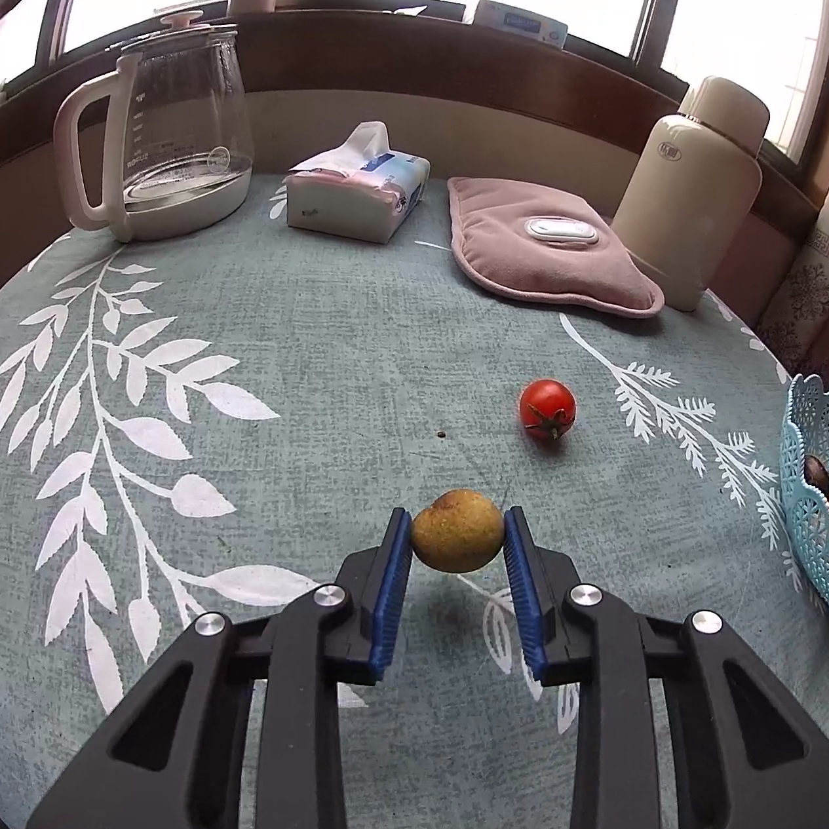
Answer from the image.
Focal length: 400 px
Q: In the camera's frame, what displacement brings the red tomato at pixel (546, 402) to where the brown-yellow fruit at pixel (459, 532) is? Give left/right, up/down and forward/back. Measure in cm. Positive means right and up and forward.
A: -4.0, -3.9, -7.1
Q: which direction does the grey-green leaf-print cloth at pixel (175, 431) need to be dragged to reach the tissue pack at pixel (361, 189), right or left?
A: right
Q: Is the red tomato at pixel (546, 402) too wide for the fingers, given they open to 1 cm? Write 1 for yes and 0 for no.
A: 1
